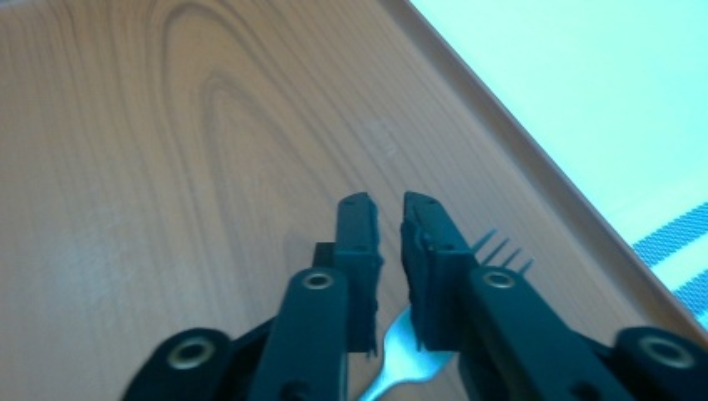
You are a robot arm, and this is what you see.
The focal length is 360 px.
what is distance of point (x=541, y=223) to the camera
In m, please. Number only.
0.162
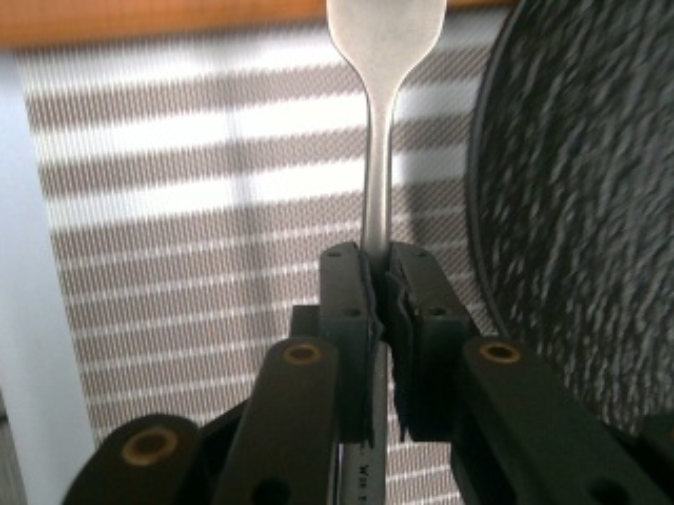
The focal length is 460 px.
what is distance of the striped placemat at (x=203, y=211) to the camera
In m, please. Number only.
0.162
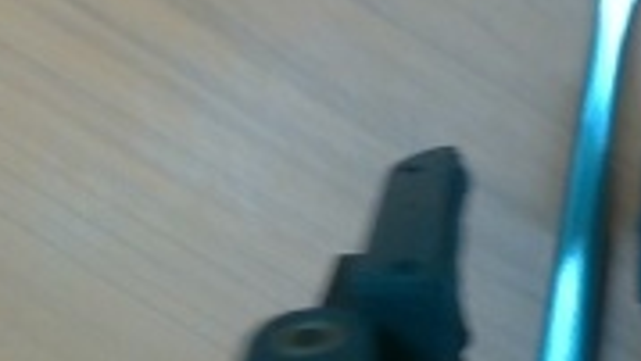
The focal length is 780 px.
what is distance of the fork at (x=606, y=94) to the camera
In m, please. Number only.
0.115
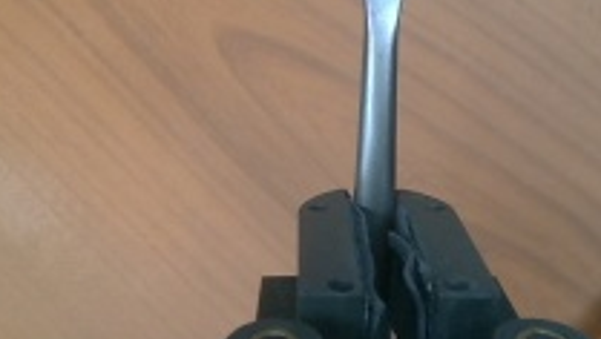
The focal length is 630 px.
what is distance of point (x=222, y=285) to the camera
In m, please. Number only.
0.199
